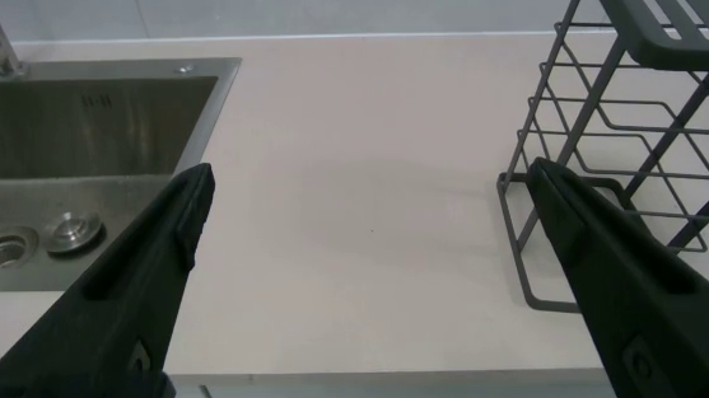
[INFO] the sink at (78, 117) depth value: 0.62 metres
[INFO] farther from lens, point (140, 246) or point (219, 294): point (219, 294)
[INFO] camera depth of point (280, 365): 0.28 metres
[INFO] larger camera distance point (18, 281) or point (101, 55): point (101, 55)
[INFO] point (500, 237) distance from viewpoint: 0.36 metres
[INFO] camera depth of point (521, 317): 0.30 metres
